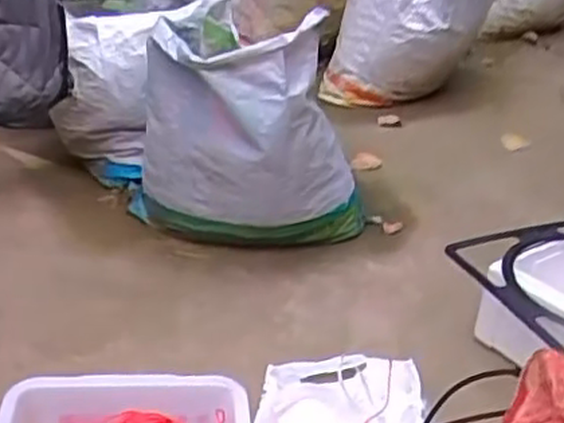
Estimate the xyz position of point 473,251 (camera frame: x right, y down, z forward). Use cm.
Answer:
(28.7, 6.1, 116.3)

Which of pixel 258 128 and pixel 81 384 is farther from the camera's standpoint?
pixel 258 128

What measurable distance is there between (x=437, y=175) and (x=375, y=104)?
1.202 ft

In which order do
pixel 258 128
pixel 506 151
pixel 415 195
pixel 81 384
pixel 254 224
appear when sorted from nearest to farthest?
pixel 81 384 → pixel 258 128 → pixel 254 224 → pixel 415 195 → pixel 506 151

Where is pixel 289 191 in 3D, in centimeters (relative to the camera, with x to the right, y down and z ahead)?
(1.2, -3.5, 133.6)

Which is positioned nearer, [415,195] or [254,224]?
[254,224]

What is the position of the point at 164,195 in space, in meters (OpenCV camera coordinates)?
(-0.216, -0.030, 1.382)

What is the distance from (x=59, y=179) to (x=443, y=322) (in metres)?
0.867

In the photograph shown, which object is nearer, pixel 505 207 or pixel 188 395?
pixel 188 395

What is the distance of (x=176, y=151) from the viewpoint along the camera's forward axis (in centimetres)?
131.3

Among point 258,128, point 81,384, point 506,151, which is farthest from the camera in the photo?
point 506,151

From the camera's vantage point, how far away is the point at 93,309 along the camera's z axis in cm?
123.4

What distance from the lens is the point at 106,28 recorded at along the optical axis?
4.876 feet

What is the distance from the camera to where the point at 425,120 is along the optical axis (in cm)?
195.5

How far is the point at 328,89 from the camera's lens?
2.094 meters

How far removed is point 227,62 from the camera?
1.199 metres

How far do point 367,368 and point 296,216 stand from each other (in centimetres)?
40.4

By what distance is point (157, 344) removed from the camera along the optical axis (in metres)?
1.197

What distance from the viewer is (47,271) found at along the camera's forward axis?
1290 mm

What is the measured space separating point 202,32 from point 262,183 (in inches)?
13.29

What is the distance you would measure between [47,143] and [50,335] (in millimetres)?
806

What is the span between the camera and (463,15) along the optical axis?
1.901 metres

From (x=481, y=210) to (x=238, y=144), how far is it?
0.660m
